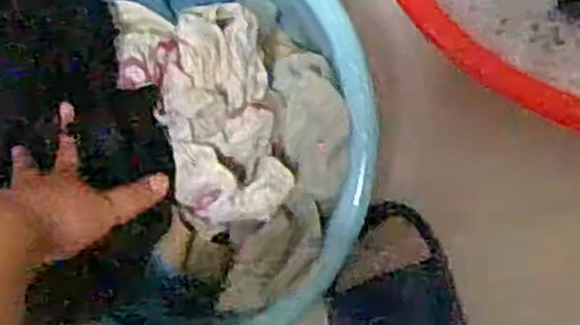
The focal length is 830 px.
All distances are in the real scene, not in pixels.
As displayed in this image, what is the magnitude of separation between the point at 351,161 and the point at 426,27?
0.389 feet

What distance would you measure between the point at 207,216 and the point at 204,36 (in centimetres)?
13.1

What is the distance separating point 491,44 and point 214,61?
21.0 centimetres

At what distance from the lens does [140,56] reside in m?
0.616

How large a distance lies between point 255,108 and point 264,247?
0.103m

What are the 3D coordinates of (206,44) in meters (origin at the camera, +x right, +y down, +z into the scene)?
(-0.061, -0.086, 0.608)

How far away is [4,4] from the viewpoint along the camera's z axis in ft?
2.123

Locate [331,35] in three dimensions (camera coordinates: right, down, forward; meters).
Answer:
(0.031, -0.094, 0.608)

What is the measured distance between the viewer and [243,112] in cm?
60.6

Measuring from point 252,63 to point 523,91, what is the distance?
0.207 metres

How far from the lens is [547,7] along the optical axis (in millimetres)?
618

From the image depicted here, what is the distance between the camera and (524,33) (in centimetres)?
61.6

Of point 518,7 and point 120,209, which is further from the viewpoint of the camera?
point 518,7

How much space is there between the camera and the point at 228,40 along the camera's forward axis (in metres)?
0.619

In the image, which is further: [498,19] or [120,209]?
[498,19]

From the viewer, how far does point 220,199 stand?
603 millimetres

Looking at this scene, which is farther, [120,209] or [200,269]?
[200,269]

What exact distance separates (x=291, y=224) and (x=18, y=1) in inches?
10.72

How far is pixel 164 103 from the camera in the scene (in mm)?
597

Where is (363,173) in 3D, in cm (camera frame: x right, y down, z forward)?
(5.5, 0.8, 61.6)

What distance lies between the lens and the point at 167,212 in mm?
583
